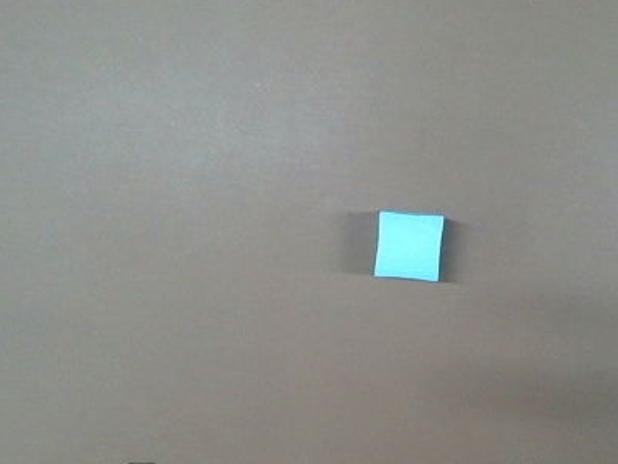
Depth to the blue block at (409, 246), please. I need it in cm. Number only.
55.5

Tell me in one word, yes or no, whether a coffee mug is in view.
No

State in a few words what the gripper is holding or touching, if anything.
Nothing visible

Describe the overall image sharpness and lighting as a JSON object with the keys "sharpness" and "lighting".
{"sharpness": "slightly soft", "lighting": "dim and uneven"}

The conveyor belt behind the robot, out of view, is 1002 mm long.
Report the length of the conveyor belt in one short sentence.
The conveyor belt is 1002 mm long.

